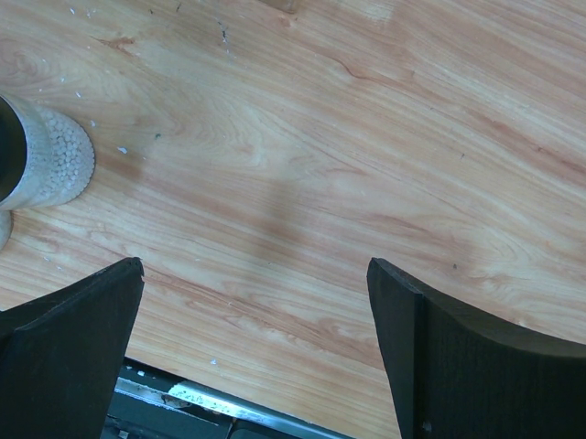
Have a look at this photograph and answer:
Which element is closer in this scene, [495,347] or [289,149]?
[495,347]

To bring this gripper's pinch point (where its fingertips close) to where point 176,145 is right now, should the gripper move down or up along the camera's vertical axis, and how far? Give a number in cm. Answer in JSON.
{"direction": "up", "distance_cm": 6.9}

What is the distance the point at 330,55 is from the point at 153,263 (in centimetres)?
19.1

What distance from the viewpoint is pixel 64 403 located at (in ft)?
0.30

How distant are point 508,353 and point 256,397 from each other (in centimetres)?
25.9

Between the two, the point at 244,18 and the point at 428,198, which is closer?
the point at 244,18

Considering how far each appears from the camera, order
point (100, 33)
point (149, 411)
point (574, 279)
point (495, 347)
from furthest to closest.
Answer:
point (574, 279) > point (149, 411) > point (100, 33) > point (495, 347)

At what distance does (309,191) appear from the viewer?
0.921 feet

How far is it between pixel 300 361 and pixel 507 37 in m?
0.28

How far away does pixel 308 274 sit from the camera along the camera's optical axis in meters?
0.29

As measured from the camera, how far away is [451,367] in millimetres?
84

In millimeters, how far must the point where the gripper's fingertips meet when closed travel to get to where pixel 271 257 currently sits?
133

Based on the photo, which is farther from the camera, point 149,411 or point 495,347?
point 149,411

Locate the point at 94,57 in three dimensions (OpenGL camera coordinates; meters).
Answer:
(-0.133, 0.109, -0.254)

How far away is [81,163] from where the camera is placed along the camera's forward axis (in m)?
0.24

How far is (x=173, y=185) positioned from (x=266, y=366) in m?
0.15

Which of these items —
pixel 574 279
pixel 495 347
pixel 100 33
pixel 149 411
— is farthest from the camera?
pixel 574 279

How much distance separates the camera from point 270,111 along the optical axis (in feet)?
0.89

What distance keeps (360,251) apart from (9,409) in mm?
241

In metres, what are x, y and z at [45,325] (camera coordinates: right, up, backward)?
(-0.055, -0.023, -0.083)

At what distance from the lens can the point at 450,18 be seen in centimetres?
28.1

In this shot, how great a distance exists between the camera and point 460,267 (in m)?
0.30

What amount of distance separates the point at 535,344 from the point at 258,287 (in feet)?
0.73

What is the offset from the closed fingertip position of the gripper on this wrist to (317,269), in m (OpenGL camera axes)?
(0.032, -0.017, -0.138)

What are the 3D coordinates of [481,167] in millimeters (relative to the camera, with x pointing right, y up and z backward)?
(137, 38, -295)

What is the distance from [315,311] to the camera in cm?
29.0

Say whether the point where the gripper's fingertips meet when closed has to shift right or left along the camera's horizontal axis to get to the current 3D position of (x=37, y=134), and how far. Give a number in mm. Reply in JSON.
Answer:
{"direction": "left", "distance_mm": 111}
